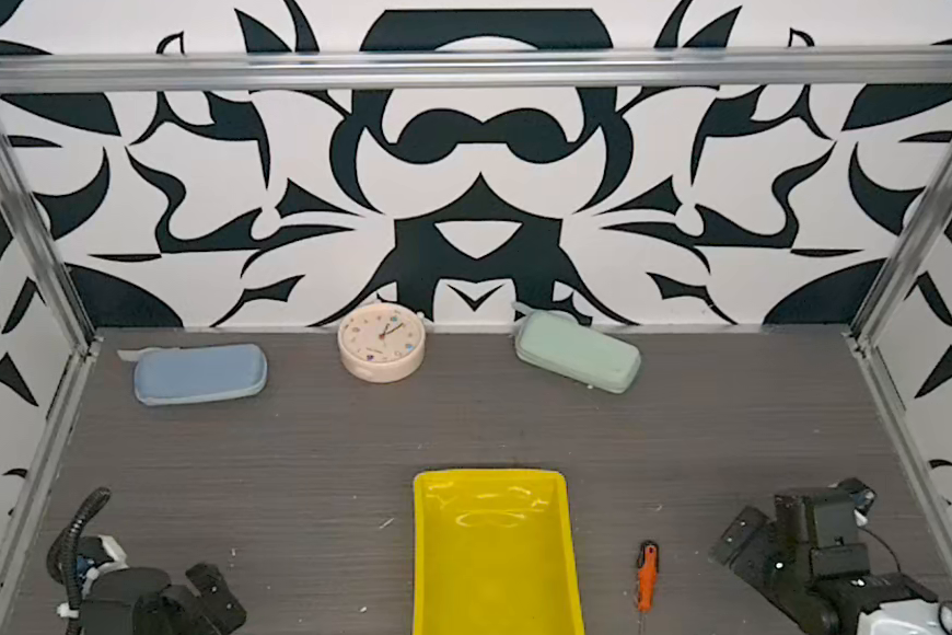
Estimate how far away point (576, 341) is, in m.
1.20
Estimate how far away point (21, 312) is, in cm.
113.6
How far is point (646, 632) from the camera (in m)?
0.93
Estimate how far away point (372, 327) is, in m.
1.21
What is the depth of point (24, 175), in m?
1.08
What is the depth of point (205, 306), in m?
1.25
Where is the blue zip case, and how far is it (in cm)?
(199, 371), 115.1 cm
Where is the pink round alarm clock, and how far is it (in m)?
(380, 343), 1.185 m
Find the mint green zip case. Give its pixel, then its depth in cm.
(590, 355), 118.3 cm
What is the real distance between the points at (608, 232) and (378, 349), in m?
0.36
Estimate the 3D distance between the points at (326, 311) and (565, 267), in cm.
36.2
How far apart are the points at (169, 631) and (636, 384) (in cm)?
74.3
